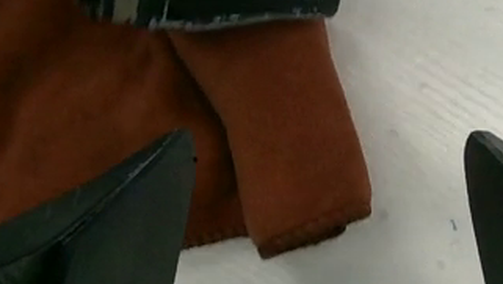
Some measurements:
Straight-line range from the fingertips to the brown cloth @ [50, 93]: 170 millimetres.
